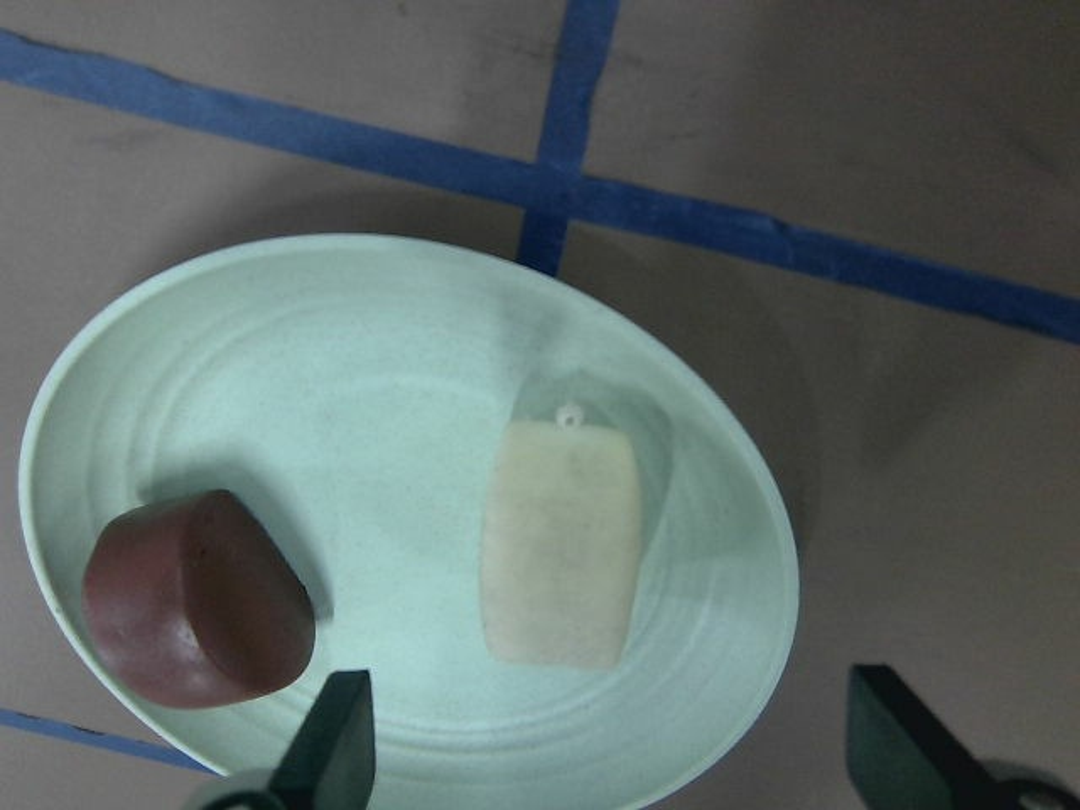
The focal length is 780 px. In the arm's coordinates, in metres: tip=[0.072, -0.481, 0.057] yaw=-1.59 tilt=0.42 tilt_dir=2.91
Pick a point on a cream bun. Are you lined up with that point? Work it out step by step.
Cream bun: pixel (564, 540)
Spot straight below the gripper: (606, 622)
Error right in the picture ≈ -0.010 m
Error up in the picture ≈ 0.020 m
Picture right, in the arm's axes = (cos(yaw), sin(yaw)) = (cos(-1.59), sin(-1.59)) = (-0.019, -1.000)
Picture up, in the arm's axes = (-sin(yaw), cos(yaw)) = (1.000, -0.019)
Move = error right × picture right + error up × picture up = -0.010 × (-0.019, -1.000) + 0.020 × (1.000, -0.019) = (0.020, 0.010) m
New position = tip + move = (0.072, -0.481) + (0.020, 0.010) = (0.092, -0.471) m
Distance to move = √(0.020² + 0.010²) = 0.022 m
Lined up (within 0.02 m)? 0.022 ≥ 0.02, so no
